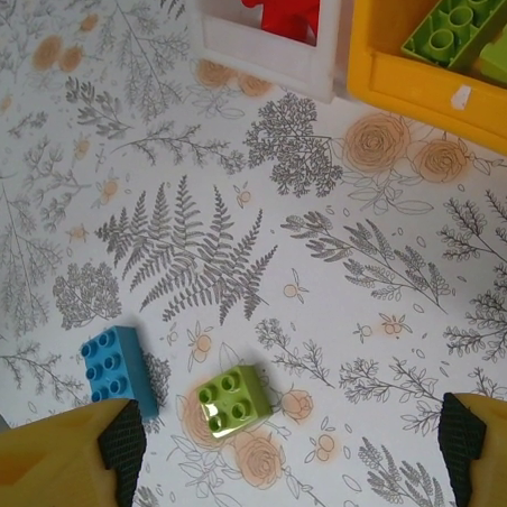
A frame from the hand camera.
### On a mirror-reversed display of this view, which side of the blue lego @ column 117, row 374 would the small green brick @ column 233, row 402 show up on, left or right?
left

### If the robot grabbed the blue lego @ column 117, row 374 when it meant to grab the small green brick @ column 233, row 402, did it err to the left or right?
left

